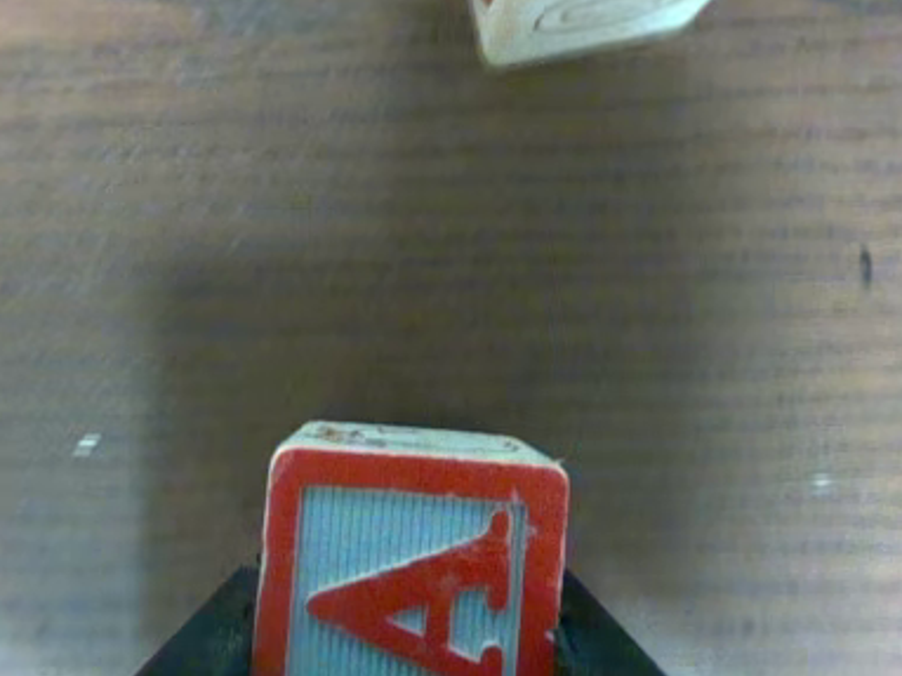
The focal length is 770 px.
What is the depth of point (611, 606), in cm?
10.9
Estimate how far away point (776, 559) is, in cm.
11.0
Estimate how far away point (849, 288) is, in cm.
11.0
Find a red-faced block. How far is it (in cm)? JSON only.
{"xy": [418, 514], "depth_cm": 7.6}
